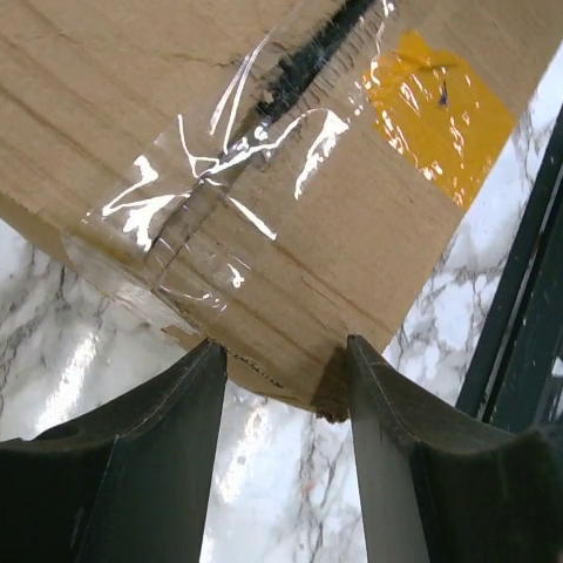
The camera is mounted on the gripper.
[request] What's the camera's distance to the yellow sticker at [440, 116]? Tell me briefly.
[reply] The camera sees the yellow sticker at [440, 116] at a depth of 6.7 in.
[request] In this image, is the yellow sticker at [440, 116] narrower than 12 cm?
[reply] Yep
